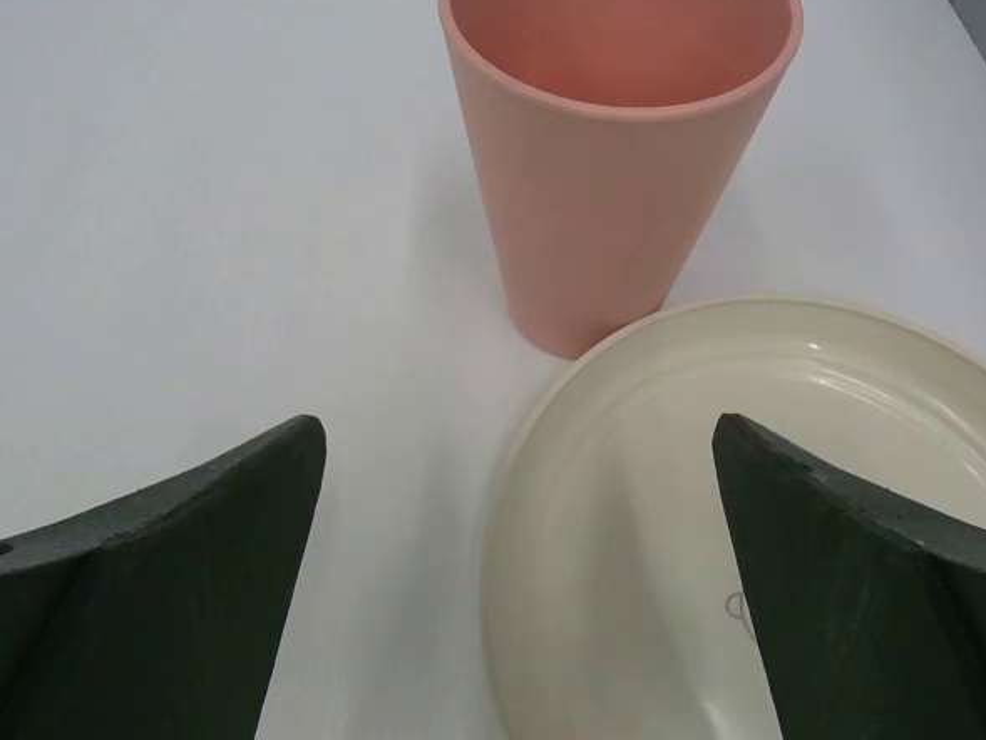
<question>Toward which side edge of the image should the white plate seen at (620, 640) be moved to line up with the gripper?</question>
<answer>Left</answer>
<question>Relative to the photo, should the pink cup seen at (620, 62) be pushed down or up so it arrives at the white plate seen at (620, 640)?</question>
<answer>Down</answer>
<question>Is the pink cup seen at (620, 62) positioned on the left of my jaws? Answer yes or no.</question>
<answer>No</answer>
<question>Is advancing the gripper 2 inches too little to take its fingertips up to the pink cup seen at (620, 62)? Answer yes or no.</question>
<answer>Yes</answer>
